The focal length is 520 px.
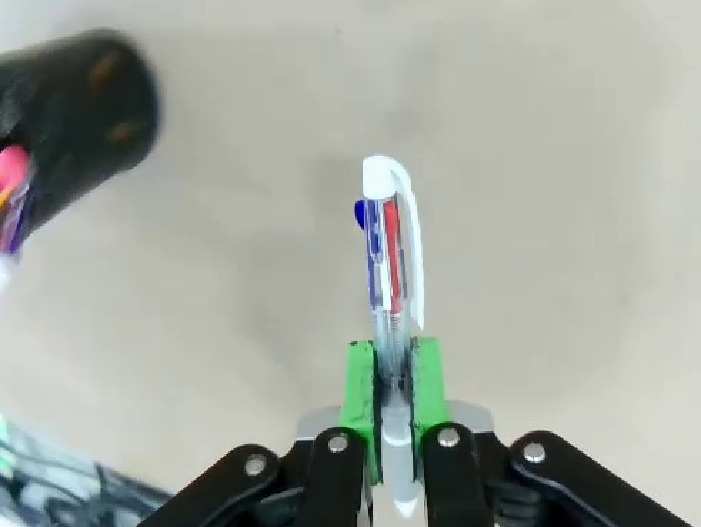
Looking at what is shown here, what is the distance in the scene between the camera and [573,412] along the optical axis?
28.7cm

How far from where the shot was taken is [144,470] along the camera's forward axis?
0.41 metres

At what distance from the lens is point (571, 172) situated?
0.22 m

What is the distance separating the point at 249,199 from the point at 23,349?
262 millimetres

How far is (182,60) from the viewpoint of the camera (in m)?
0.23

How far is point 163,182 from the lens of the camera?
26.2 centimetres

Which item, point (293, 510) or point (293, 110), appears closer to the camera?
point (293, 510)

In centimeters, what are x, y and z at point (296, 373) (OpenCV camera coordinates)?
(-3.3, 6.7, 31.0)

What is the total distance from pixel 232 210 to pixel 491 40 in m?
0.15

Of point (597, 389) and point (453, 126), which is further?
point (597, 389)

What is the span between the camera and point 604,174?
0.710 feet

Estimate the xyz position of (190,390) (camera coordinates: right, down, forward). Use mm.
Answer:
(-110, 87, 337)

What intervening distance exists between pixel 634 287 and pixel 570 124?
0.10 meters

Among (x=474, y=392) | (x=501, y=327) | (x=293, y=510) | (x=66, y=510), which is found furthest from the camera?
(x=66, y=510)

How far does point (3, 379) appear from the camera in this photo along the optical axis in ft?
1.29

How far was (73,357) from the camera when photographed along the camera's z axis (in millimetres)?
350

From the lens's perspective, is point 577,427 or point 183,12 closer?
point 183,12

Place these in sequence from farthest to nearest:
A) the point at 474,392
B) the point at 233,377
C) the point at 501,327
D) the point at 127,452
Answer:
the point at 127,452 > the point at 233,377 > the point at 474,392 > the point at 501,327

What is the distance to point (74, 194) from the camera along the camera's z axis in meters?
0.20

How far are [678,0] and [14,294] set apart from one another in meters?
0.45

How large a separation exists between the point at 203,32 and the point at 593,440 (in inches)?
12.84

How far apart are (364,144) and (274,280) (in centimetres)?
9.2

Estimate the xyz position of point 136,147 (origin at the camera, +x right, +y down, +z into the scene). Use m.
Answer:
(-0.106, -0.056, 0.236)
